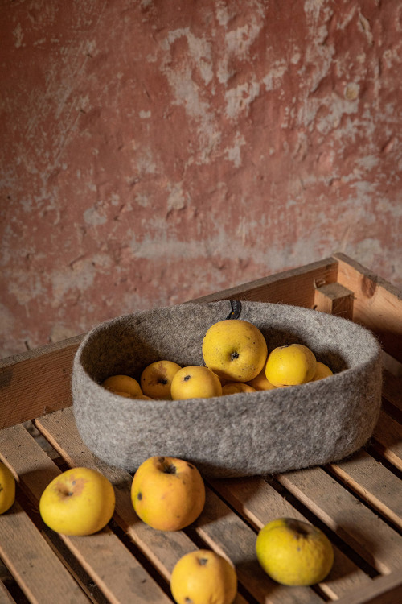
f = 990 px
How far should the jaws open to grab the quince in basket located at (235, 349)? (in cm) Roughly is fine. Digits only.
7

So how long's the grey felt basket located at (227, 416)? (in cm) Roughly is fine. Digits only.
32

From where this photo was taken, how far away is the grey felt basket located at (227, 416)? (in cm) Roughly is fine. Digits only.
98

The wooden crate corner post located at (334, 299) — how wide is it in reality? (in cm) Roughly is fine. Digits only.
5

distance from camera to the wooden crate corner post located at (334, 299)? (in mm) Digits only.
1288

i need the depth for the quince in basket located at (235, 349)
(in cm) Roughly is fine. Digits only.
107

